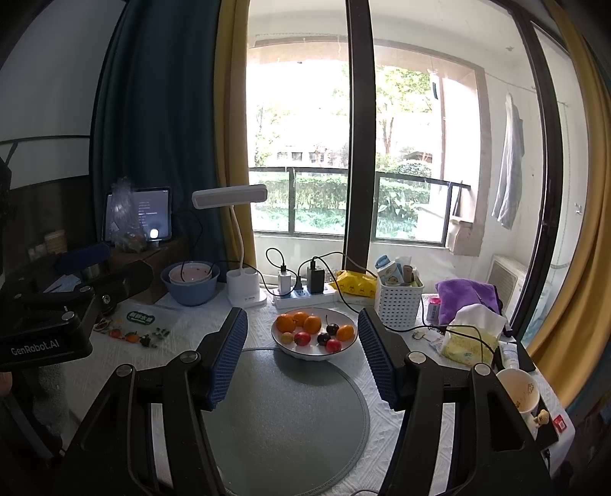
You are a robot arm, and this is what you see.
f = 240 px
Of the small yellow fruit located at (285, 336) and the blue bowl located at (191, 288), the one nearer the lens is the small yellow fruit.
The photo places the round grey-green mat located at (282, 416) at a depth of 28.4 cm.
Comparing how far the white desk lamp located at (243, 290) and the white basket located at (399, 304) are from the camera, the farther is the white desk lamp.
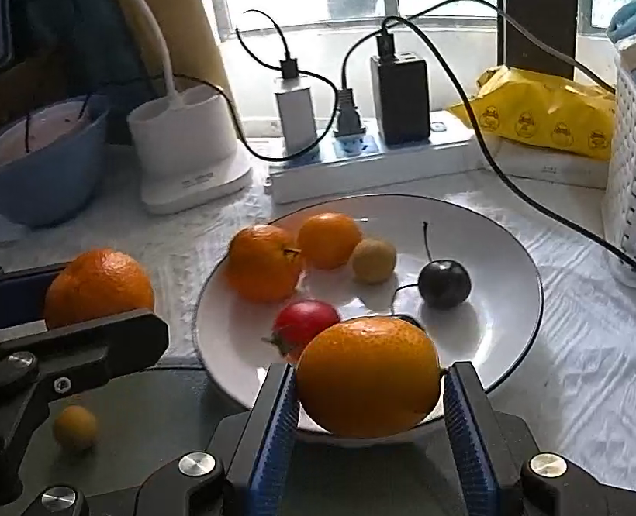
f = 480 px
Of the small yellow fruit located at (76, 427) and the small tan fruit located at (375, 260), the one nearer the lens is the small yellow fruit.
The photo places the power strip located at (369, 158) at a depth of 35.7 cm.
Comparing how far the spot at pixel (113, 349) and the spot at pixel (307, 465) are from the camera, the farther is the spot at pixel (307, 465).
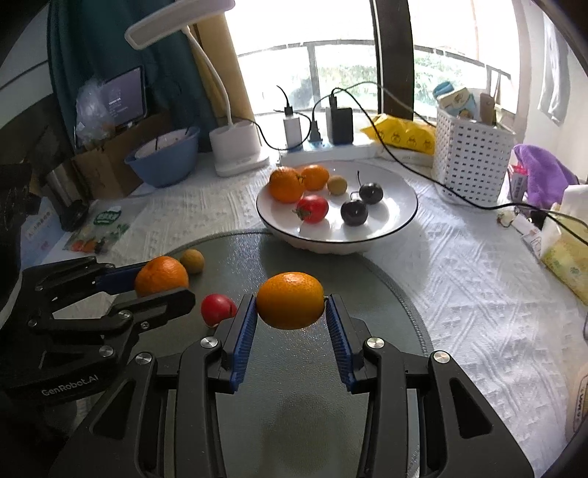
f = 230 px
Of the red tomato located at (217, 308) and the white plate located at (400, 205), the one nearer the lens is the red tomato.
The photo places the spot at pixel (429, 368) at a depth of 6.1 cm.
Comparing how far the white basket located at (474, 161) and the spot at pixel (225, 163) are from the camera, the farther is the spot at pixel (225, 163).
